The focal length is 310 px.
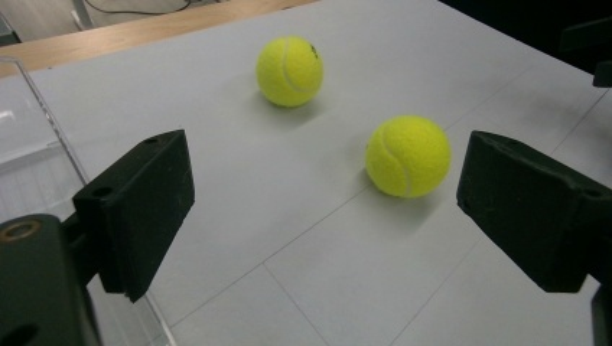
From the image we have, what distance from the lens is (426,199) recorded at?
27.2 centimetres

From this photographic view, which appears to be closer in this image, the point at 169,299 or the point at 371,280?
the point at 169,299

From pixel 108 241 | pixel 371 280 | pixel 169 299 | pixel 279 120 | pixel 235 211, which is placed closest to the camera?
pixel 108 241

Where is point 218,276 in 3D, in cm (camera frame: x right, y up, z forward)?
(-5.7, -6.8, 20.5)

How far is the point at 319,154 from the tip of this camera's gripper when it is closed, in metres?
0.180

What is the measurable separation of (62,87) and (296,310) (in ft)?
0.998

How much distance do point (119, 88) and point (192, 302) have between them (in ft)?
0.762

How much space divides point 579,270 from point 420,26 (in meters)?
0.516

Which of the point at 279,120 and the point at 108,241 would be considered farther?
the point at 279,120

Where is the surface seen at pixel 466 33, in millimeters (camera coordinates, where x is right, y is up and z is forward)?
(262, 227, 506)

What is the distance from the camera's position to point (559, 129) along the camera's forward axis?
368mm

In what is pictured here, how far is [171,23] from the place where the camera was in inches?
17.46

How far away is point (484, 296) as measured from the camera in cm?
22.2

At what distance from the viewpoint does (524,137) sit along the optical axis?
0.349m

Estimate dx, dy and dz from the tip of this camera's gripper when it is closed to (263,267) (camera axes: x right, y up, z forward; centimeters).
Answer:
(-3.4, -6.9, 10.6)

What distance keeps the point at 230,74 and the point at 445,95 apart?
256mm

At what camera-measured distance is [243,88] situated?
0.334m

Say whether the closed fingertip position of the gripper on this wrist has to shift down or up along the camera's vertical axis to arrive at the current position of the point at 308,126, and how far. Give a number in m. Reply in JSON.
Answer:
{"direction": "up", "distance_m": 0.042}

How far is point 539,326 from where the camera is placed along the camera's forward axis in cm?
21.4

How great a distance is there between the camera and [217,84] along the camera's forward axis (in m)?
0.333

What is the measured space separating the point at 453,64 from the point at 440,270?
321 mm

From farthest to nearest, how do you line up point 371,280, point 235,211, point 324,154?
point 324,154 > point 235,211 > point 371,280

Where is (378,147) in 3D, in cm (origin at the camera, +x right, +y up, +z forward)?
(5.6, 1.9, 23.9)

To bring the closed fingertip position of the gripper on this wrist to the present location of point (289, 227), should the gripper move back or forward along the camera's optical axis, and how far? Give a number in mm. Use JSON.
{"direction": "forward", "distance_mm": 128}

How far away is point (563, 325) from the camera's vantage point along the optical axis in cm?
21.7

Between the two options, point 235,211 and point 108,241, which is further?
point 235,211

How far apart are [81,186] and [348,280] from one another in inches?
8.18
